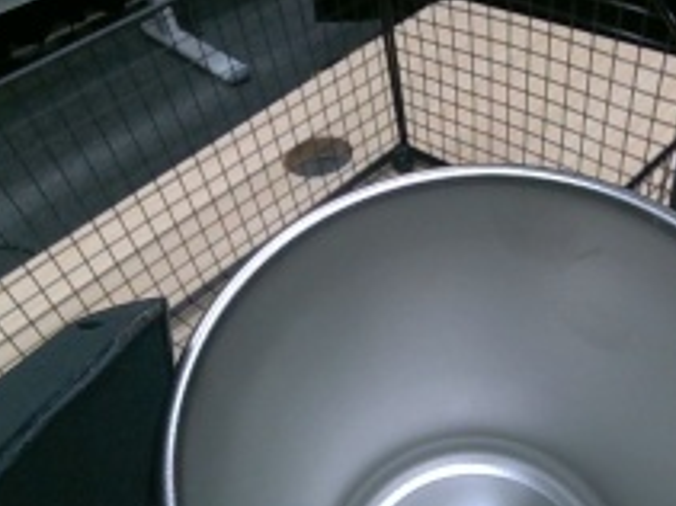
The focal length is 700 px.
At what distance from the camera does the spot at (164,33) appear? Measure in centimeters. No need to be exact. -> The spot at (164,33) is at a depth of 224 cm.
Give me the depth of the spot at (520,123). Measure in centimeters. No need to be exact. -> Looking through the camera, the spot at (520,123) is about 51 cm away.
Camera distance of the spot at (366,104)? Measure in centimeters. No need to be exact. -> The z-distance from the camera to the spot at (366,104) is 56 cm.
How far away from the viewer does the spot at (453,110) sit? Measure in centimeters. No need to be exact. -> Measured from the camera, the spot at (453,110) is 54 cm away.
